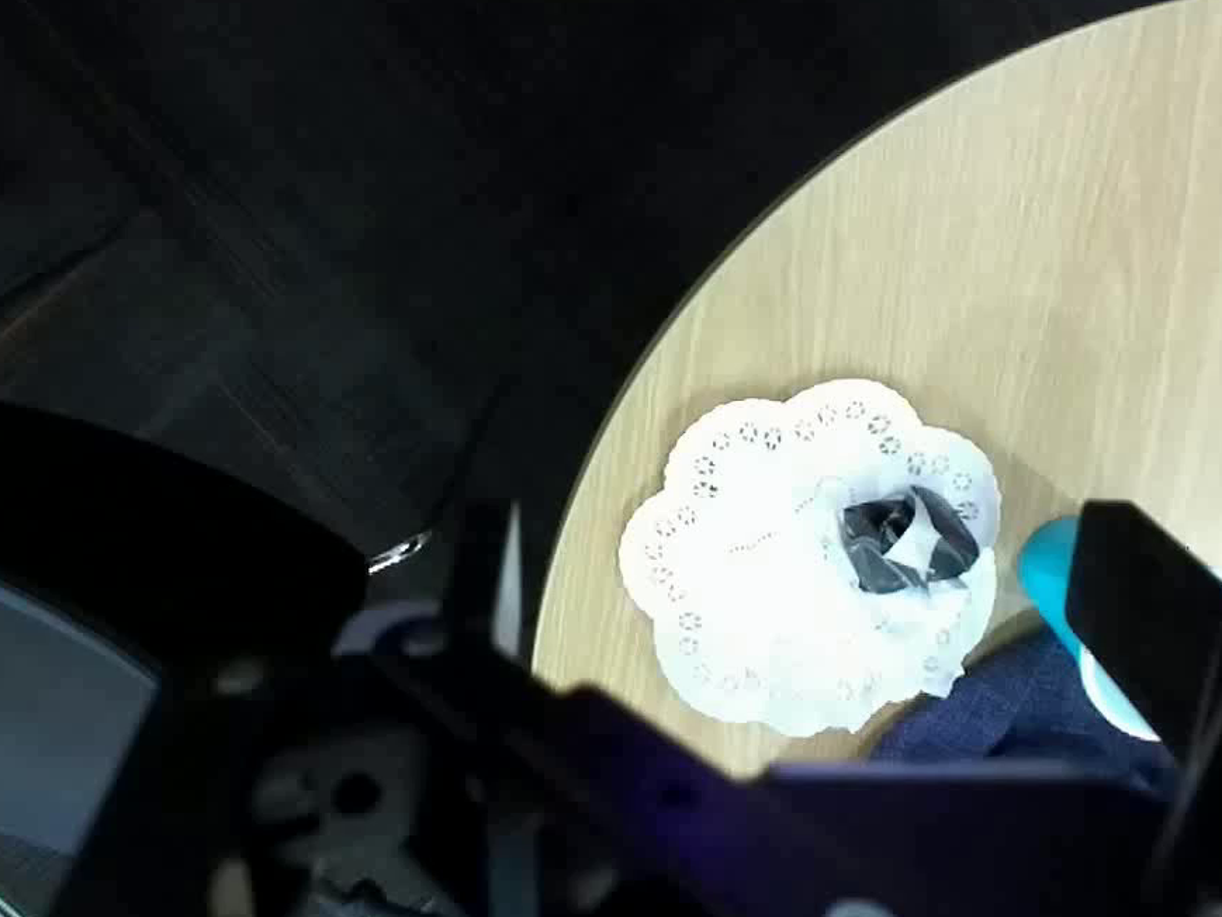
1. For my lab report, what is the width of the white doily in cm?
22.5
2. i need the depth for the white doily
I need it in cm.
64.0
